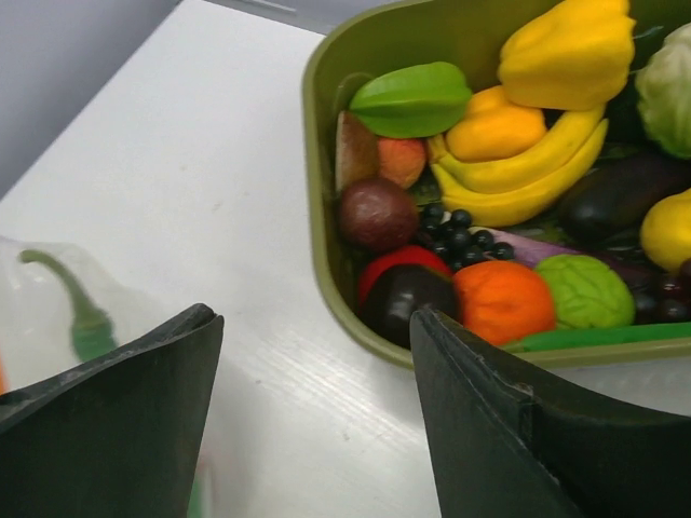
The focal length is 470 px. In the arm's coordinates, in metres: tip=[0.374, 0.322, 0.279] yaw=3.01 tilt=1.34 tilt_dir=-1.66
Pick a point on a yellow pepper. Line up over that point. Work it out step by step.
Yellow pepper: pixel (568, 53)
Spot straight below the gripper: (376, 420)
Error right in the picture ≈ 0.156 m
Error up in the picture ≈ 0.219 m
Picture right, in the arm's axes = (cos(yaw), sin(yaw)) = (cos(3.01), sin(3.01)) = (-0.991, 0.131)
Picture up, in the arm's axes = (-sin(yaw), cos(yaw)) = (-0.131, -0.991)
Move = error right × picture right + error up × picture up = 0.156 × (-0.991, 0.131) + 0.219 × (-0.131, -0.991) = (-0.183, -0.197) m
New position = tip + move = (0.374, 0.322) + (-0.183, -0.197) = (0.191, 0.125) m
Distance to move = √((-0.183)² + (-0.197)²) = 0.269 m
Lined up already (within 0.02 m)? 0.269 ≥ 0.02, so no
